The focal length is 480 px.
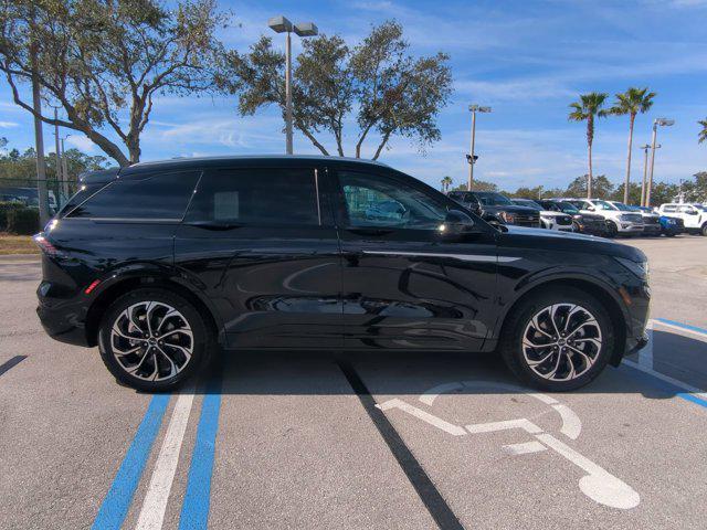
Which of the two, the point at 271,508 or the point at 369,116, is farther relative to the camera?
the point at 369,116

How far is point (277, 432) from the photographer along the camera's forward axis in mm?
3225

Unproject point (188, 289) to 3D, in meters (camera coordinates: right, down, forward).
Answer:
(-1.27, 0.19, 3.71)

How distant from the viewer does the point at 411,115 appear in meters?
21.7

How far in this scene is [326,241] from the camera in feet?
12.0

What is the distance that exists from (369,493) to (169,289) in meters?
2.16

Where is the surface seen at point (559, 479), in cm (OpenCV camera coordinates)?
(117, 122, 274)

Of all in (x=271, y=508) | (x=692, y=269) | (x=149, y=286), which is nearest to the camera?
(x=271, y=508)

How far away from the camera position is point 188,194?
379 cm

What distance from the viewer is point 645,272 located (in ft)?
13.0

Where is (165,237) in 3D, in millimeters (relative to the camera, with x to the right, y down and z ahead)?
(-1439, -207, 3674)

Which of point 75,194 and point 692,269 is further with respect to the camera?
point 692,269

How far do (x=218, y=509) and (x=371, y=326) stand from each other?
1.71 metres

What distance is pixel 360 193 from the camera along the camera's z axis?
150 inches

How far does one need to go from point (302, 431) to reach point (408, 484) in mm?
874

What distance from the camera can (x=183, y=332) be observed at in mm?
3752

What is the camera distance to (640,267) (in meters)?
3.94

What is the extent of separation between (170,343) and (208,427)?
819mm

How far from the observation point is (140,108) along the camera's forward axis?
56.7ft

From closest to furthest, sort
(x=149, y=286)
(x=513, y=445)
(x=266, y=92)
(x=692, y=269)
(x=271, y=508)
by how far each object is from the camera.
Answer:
(x=271, y=508) → (x=513, y=445) → (x=149, y=286) → (x=692, y=269) → (x=266, y=92)

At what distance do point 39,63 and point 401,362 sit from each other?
53.8 feet

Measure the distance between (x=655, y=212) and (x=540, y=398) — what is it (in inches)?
1170

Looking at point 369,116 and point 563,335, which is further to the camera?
point 369,116
